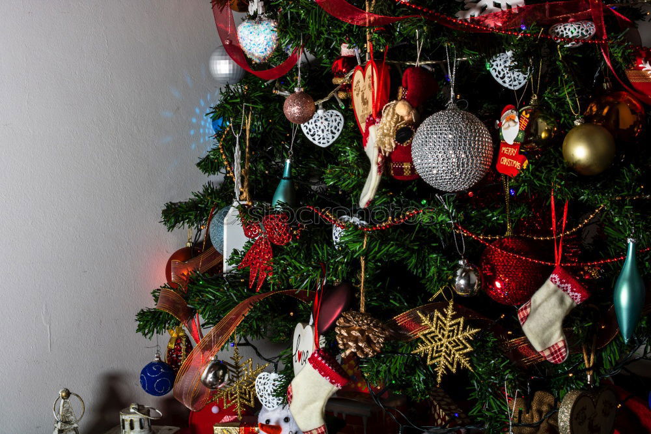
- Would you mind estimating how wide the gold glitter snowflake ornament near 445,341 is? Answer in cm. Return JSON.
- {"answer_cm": 8.6}
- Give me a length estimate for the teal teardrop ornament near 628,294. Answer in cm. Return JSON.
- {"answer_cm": 11.8}
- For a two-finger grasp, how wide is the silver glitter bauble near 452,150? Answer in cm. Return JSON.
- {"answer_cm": 9.7}
